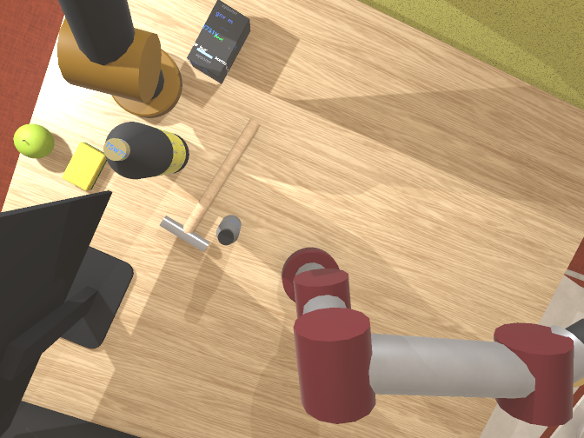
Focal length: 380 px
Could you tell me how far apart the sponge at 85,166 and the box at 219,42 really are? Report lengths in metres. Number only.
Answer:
0.372
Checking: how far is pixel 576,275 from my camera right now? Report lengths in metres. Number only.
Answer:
1.307
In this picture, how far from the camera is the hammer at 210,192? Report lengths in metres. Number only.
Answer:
0.809
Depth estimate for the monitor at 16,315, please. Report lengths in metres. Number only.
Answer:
0.550
